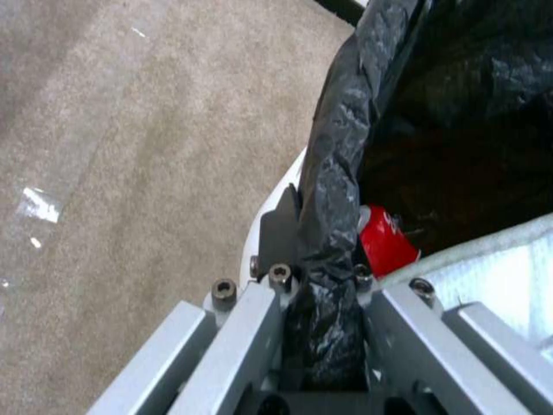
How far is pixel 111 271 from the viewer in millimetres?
392

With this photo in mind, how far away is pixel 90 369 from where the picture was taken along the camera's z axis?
13.59 inches

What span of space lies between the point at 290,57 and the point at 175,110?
319mm

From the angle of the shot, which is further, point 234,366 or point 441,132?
point 441,132

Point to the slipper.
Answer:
[496, 271]

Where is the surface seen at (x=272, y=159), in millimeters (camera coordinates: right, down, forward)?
(-5, -69, 566)

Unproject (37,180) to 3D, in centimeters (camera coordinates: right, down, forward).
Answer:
(-34.1, -2.7, 40.0)

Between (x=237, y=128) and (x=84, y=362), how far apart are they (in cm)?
37.4

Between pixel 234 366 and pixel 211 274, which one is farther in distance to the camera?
pixel 211 274

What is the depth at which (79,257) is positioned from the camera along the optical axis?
0.38 metres

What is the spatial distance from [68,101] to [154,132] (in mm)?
136

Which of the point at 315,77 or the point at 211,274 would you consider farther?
the point at 315,77

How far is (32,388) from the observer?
12.64 inches

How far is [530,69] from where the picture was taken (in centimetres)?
17.1

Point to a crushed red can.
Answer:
(386,239)

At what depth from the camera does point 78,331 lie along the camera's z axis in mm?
355

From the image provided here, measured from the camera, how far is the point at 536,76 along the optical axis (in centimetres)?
17.1

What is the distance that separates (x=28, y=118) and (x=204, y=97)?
279 mm

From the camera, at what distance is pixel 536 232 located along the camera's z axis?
146 mm
